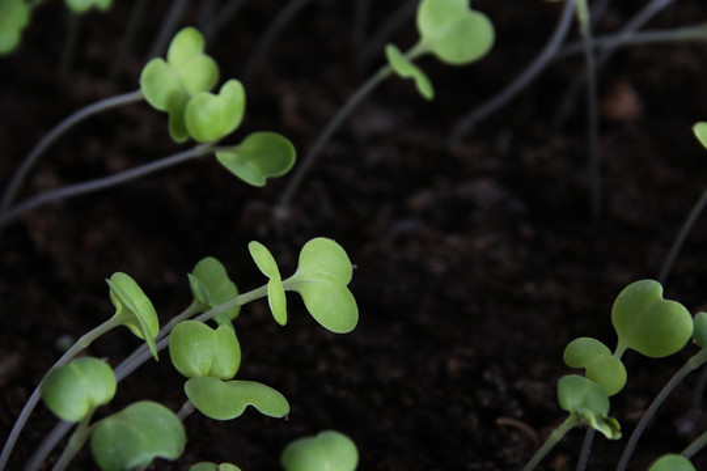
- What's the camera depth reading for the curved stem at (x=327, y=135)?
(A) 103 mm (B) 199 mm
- (B) 199 mm
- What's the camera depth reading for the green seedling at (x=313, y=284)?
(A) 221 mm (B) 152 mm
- (B) 152 mm
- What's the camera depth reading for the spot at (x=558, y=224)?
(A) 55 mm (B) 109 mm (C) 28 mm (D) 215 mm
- (D) 215 mm
